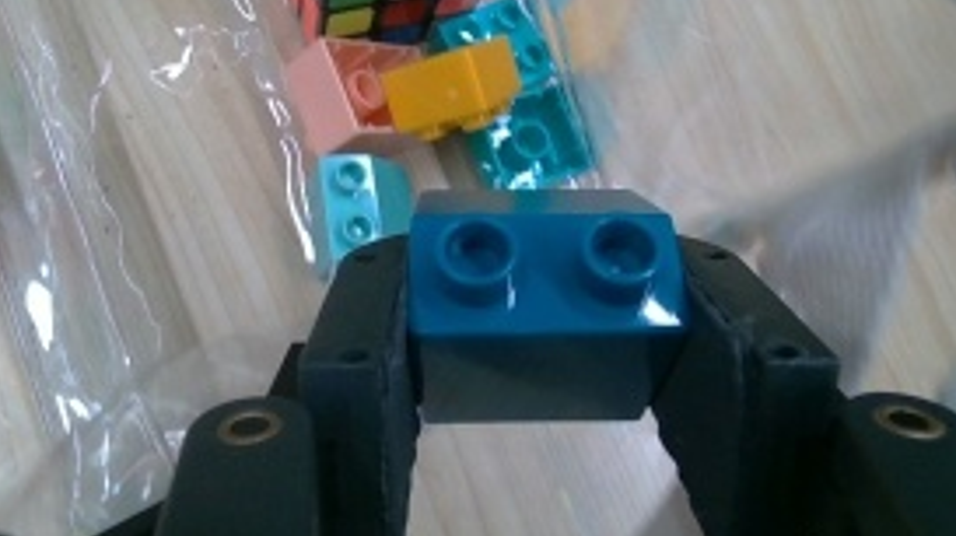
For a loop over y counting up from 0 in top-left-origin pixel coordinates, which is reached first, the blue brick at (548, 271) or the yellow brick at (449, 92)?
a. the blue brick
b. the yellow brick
b
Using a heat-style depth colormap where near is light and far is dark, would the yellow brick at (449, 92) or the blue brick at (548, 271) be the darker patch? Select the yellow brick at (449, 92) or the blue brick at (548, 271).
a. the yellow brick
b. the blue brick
a
